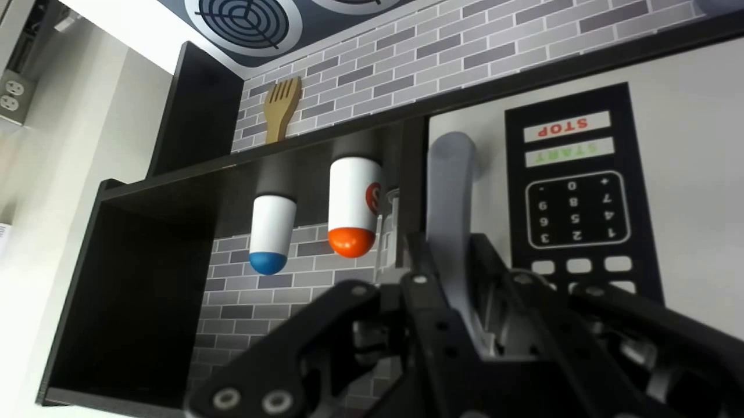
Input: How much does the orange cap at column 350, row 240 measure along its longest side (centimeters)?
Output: 3 centimeters or so.
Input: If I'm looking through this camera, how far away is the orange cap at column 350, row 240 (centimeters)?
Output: 25 centimeters, roughly.
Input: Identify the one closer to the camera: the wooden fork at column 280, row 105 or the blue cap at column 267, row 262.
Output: The blue cap is closer.
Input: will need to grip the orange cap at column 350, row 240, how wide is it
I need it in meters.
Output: About 0.02 meters, judging by the image.
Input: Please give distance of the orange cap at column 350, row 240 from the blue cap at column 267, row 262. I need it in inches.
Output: Looks like 4 inches.
